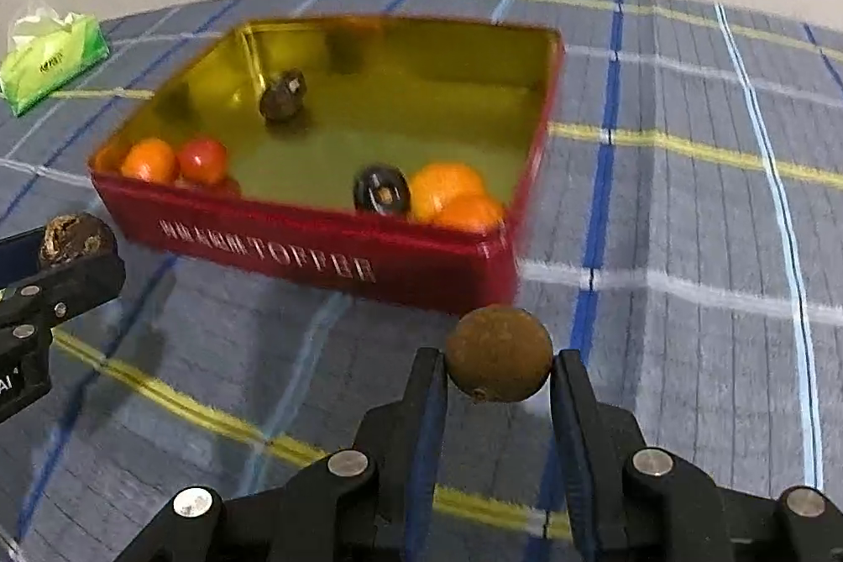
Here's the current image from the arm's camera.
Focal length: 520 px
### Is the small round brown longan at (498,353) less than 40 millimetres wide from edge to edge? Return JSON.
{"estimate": true}

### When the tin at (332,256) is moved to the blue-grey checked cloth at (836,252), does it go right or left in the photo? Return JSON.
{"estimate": "right"}

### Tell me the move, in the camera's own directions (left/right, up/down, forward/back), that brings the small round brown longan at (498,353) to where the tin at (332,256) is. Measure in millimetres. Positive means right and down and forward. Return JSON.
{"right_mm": -66, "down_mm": -17, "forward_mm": 89}

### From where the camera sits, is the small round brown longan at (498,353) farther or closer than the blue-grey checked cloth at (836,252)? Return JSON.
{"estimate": "closer"}

